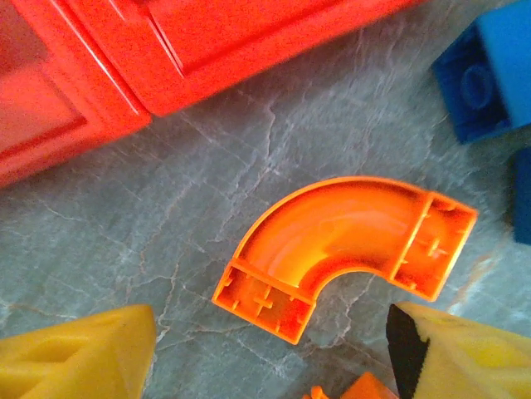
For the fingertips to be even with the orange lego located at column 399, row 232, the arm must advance 2.3 centimetres.
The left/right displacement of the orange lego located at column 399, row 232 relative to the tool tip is 4.4 centimetres right.
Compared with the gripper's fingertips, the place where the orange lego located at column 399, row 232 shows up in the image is higher.
